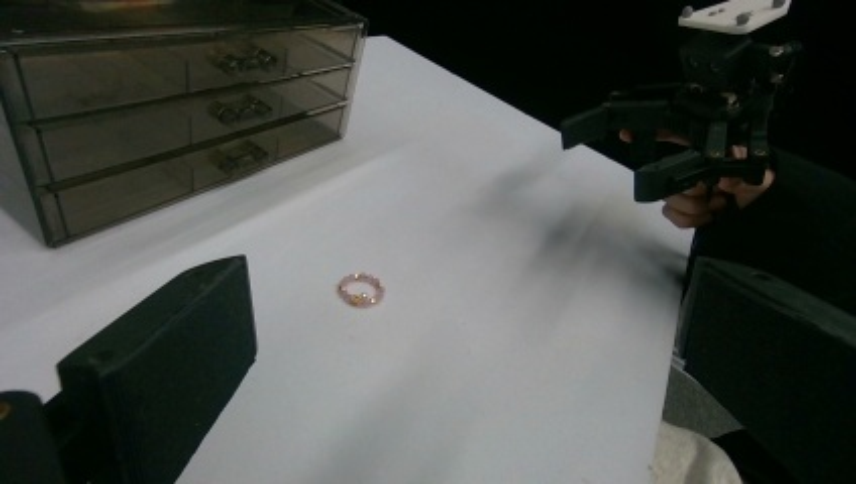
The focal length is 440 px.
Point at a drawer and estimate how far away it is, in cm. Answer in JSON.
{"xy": [75, 146], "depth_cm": 20.7}
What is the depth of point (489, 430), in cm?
23.3
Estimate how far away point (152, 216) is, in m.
0.27
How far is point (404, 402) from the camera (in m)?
0.23
